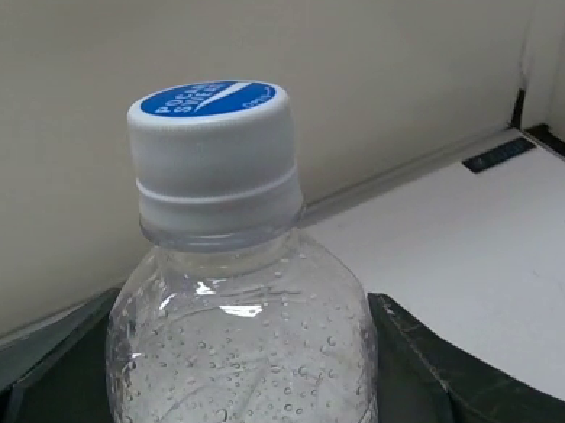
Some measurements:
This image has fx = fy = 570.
Q: For a two-finger grasp, how wide is the white cap (centimeters)? No need to be exact.
A: 3
Q: So how far away from us is the white cap in this picture (centimeters)? No need to be exact.
A: 11
Q: Distance from the bottle seen at <244, 365> to the white cap seen at <212, 142> (centimeters)? No need to be exact.
A: 5
Q: At what distance from the camera does the bottle appear (centimeters)? No need to be exact.
A: 12
